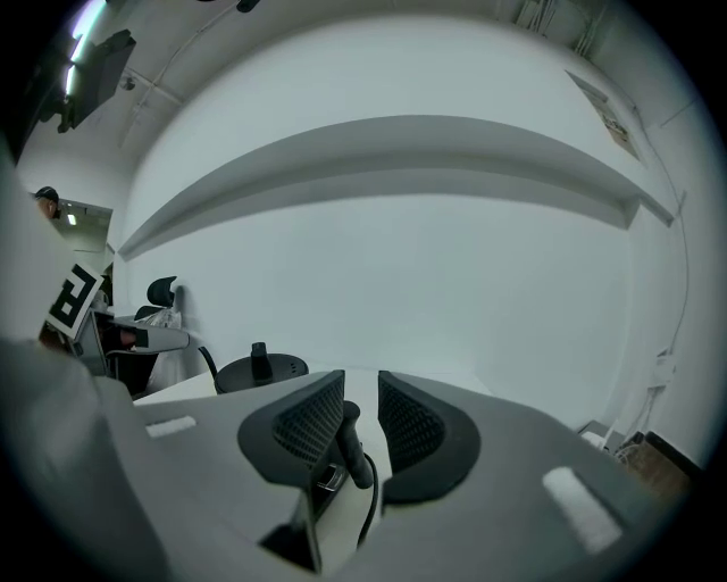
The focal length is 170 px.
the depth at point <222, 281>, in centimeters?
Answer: 67.7
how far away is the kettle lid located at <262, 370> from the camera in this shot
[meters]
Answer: 0.150
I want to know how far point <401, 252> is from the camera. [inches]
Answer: 19.9
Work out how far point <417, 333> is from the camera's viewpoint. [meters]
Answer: 0.497
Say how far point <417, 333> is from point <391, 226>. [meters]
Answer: 0.338
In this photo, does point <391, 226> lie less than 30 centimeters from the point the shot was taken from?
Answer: no
